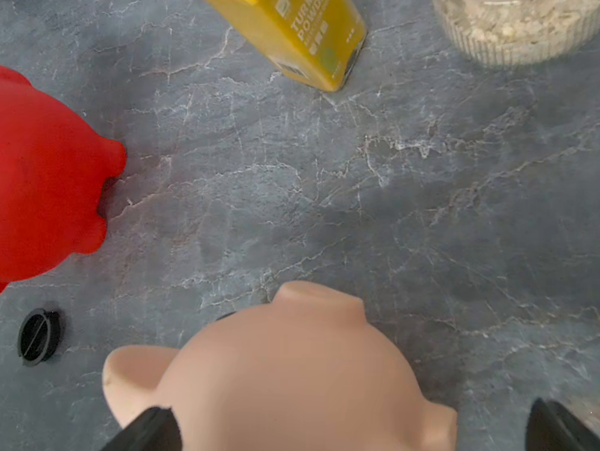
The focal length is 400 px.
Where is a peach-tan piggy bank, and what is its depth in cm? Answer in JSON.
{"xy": [318, 442], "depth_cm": 10.7}
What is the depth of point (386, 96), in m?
0.217
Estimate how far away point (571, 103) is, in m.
0.179
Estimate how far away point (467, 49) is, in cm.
18.1
